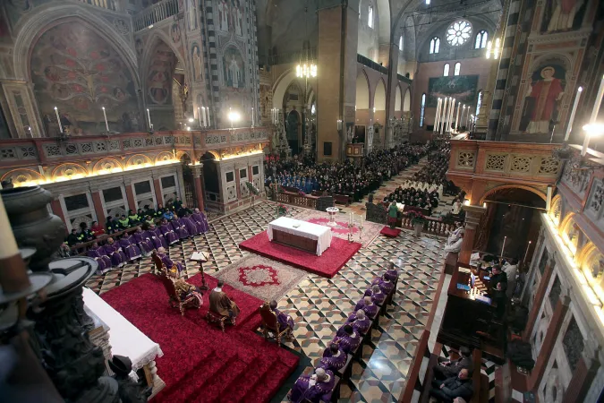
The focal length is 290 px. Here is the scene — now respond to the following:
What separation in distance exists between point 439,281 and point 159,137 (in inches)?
544

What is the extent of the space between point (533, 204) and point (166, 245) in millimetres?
14261

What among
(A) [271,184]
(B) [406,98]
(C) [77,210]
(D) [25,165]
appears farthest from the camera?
(B) [406,98]

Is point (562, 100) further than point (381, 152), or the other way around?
point (381, 152)

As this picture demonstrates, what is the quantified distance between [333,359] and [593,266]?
4752 mm

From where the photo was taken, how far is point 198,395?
19.1 ft

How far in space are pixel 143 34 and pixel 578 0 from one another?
69.6 feet

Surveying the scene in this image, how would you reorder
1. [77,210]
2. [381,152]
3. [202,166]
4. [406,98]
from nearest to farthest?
1. [77,210]
2. [202,166]
3. [381,152]
4. [406,98]

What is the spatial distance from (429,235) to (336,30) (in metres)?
18.9

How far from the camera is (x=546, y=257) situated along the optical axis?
24.3 feet

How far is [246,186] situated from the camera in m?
17.7

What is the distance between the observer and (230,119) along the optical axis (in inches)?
660

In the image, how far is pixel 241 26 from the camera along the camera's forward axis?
16969 mm

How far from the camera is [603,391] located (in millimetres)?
3543

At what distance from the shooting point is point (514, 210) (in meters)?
11.0

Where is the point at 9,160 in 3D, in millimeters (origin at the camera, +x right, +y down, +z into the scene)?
(-9768, -1359, 9633)

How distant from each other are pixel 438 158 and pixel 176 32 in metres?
24.2

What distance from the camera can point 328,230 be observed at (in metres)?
11.9

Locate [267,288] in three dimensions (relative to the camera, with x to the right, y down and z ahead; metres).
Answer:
(-1.13, 2.91, 9.62)

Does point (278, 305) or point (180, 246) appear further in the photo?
point (180, 246)

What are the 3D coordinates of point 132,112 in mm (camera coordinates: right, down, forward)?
(-11740, -6181, 20031)

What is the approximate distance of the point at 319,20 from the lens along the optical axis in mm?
24156
